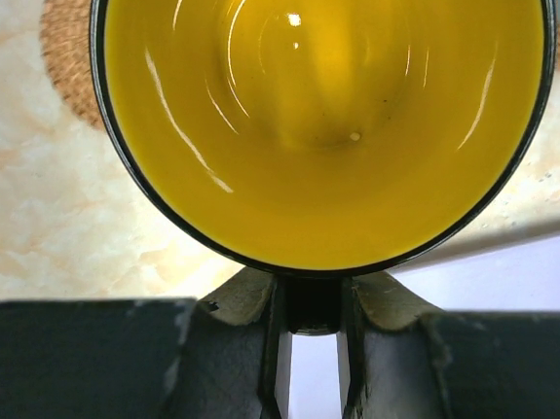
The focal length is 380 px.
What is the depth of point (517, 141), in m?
0.082
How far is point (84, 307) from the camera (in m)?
0.035
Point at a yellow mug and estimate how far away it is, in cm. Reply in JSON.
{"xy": [320, 110], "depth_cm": 15.3}
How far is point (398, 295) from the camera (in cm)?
8.1
